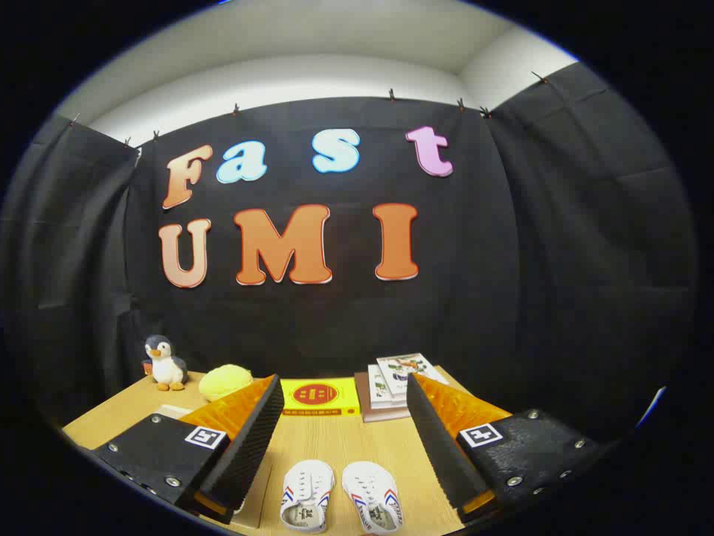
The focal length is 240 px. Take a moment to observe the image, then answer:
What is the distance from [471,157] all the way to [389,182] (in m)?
0.43

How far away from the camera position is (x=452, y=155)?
36.28 inches

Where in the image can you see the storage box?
[174, 412]

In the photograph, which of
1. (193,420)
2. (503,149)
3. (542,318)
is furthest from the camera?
(503,149)

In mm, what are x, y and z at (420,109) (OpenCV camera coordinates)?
(317, -878, 904)

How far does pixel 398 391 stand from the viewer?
53.8 cm

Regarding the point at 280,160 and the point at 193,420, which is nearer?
the point at 193,420

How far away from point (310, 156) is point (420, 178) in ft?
1.49

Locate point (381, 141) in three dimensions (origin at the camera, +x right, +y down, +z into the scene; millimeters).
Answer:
(108, -614, 897)

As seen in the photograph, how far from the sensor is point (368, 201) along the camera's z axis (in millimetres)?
898

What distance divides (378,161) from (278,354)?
38.65 inches

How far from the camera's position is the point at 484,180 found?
88.7cm

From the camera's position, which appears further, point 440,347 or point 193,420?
point 440,347

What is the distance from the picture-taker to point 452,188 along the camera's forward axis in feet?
3.02

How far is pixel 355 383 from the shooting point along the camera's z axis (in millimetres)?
691

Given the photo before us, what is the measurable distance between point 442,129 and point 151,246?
1.52 meters

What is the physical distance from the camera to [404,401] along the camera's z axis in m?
0.54

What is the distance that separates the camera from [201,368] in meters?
0.88

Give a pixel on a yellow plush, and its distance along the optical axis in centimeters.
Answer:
(225, 383), 54.5 centimeters

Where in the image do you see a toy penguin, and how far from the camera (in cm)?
[163, 362], 57.4 cm
